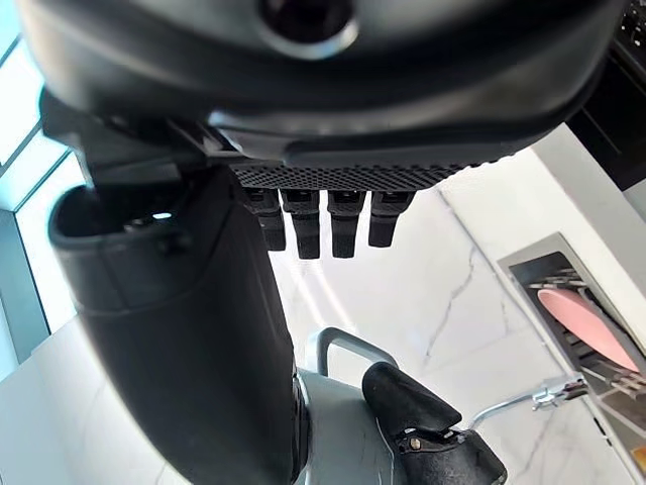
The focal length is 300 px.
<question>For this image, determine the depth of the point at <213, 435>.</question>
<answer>6.5 cm</answer>
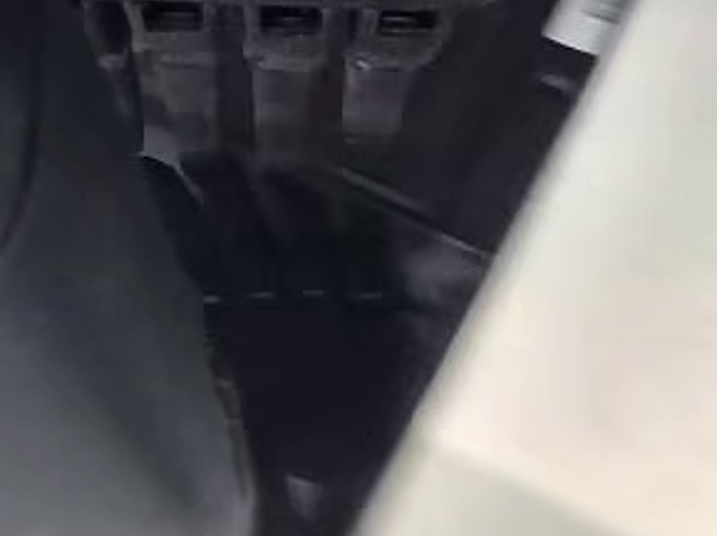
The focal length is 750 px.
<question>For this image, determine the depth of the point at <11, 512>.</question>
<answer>7.6 cm</answer>
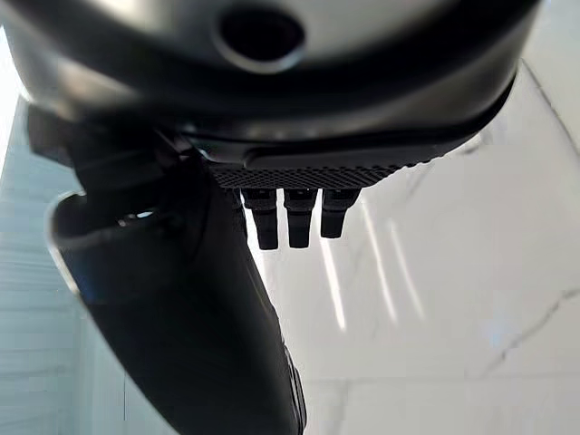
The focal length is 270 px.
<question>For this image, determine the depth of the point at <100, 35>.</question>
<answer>3.5 cm</answer>
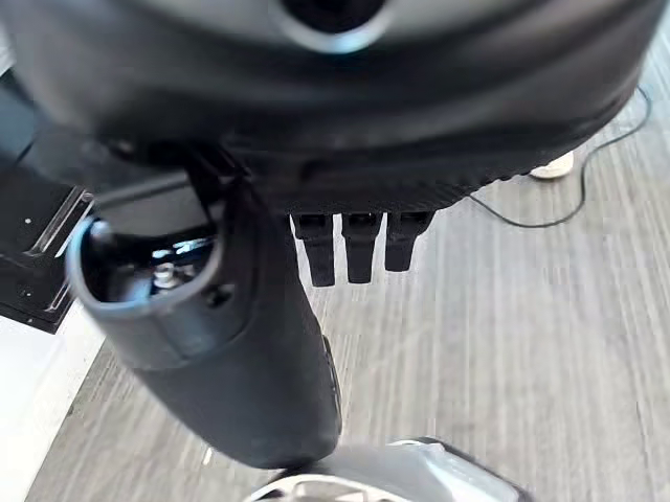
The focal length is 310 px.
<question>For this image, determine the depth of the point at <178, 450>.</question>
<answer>71.7 cm</answer>
